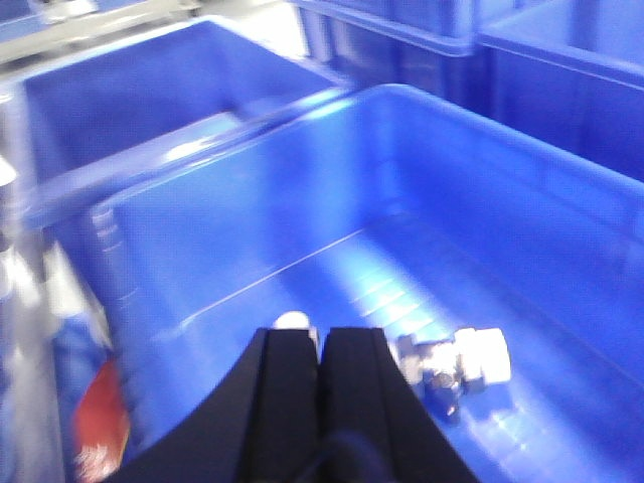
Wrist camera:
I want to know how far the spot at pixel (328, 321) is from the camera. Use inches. About 17.6 inches.
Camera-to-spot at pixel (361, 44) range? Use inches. About 30.9 inches.
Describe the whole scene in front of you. You are looking down into a blue plastic bin that has a white and silver object lying in it, with a small white item partly hidden behind your dark gripper. More blue bins stand around it in the background. At the left edge there are blurry pale shapes and something red.
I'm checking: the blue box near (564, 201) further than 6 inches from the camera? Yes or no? Yes.
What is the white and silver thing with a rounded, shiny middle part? It looks like a small fitting or piece of hardware with white ends and a shiny metallic middle.
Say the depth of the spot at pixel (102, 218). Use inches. About 17.0 inches.
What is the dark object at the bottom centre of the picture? It is your own gripper, with its two dark fingers side by side.
